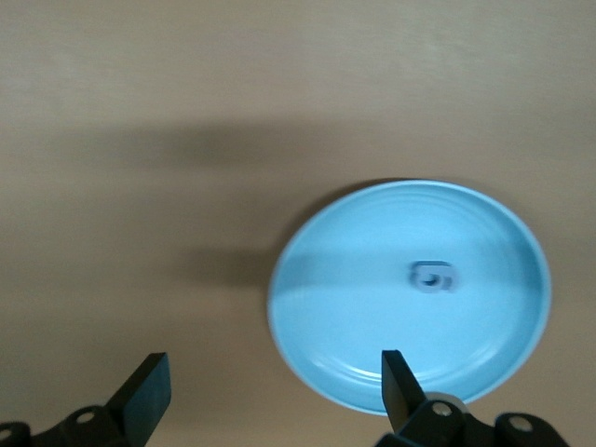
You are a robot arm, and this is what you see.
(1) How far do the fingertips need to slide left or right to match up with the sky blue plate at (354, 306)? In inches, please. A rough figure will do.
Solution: right by 2
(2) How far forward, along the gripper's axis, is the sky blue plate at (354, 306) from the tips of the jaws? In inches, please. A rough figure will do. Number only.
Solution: 5
